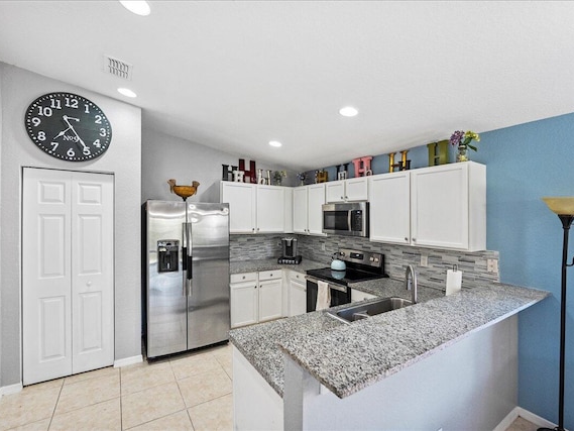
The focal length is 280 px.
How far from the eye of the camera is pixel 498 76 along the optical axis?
167cm

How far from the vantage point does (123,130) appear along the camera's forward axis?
118 inches

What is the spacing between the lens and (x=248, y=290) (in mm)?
3848

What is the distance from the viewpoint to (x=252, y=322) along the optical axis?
3.87m

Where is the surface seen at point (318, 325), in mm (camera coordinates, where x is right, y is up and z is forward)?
(197, -685, 1736)

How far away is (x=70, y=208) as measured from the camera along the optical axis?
2786 mm

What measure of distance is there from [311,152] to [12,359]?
3645 mm

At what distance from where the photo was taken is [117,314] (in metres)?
2.96

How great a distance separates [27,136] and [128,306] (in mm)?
1848

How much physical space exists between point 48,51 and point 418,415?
3534 millimetres

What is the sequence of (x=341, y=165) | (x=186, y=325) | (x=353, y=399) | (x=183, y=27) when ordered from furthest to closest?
(x=341, y=165) > (x=186, y=325) > (x=183, y=27) > (x=353, y=399)

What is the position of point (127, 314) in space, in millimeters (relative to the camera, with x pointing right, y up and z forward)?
(-1679, -1045, 3004)

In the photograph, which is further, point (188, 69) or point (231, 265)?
point (231, 265)

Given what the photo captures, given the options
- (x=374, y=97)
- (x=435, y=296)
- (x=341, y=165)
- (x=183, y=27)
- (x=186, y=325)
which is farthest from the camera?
(x=341, y=165)

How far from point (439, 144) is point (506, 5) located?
1.57m

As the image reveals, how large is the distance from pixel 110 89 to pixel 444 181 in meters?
3.23

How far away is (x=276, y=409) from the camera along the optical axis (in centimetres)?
119

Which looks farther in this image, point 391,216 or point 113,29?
point 391,216

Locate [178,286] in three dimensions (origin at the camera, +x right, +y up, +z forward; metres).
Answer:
(-1.21, -0.79, 3.16)

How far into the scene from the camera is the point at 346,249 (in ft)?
12.4

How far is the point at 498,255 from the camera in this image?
7.69 feet

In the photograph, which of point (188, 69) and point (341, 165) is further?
point (341, 165)

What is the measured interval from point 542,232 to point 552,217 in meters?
0.13
